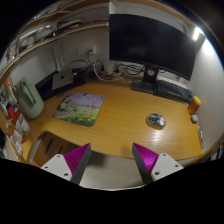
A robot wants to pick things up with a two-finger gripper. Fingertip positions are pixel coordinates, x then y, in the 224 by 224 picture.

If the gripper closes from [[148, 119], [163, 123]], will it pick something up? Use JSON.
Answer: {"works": false, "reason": "too_narrow"}

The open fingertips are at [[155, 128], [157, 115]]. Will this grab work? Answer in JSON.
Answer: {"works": true}

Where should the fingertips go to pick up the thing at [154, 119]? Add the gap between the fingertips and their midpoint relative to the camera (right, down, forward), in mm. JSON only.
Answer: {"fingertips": [[148, 114], [154, 127]], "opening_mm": 78, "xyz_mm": [190, 44, 391]}

